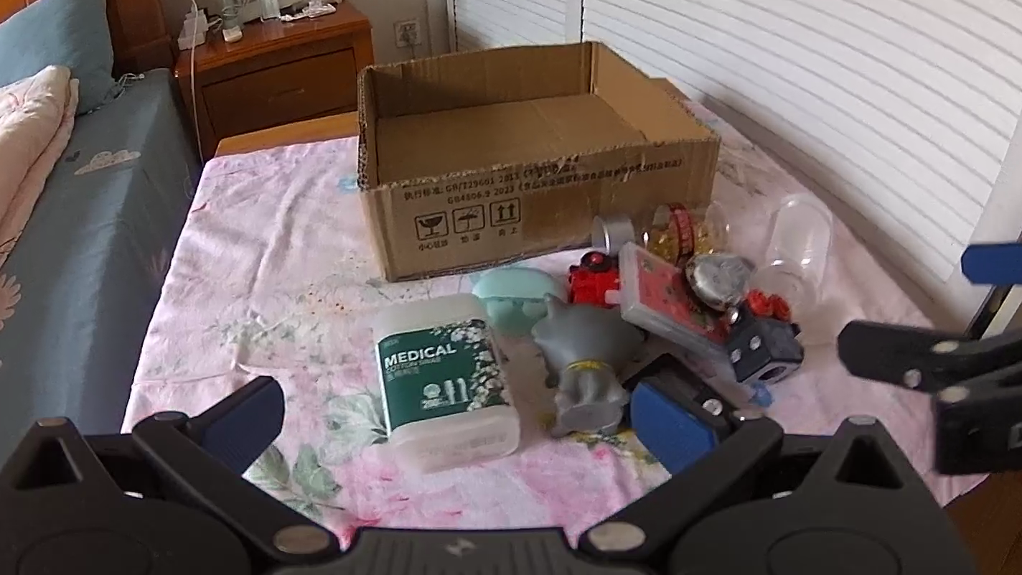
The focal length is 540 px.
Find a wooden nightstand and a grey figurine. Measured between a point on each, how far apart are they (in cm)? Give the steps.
Wooden nightstand: pixel (287, 72), depth: about 117.1 cm
Grey figurine: pixel (586, 344), depth: about 26.7 cm
Difference across the image: about 67.2 cm
Depth difference = 117.1 - 26.7 = 90.4 cm
Total distance = sqrt(difference across the image^2 + depth difference^2) = sqrt(67.2^2 + 90.4^2) = 112.6 cm
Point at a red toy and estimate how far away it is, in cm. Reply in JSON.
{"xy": [594, 283], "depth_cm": 31.9}
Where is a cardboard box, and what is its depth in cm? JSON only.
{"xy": [471, 147], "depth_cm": 48.7}
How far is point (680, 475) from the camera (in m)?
0.072
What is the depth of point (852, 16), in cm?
41.0
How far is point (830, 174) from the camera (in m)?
0.517
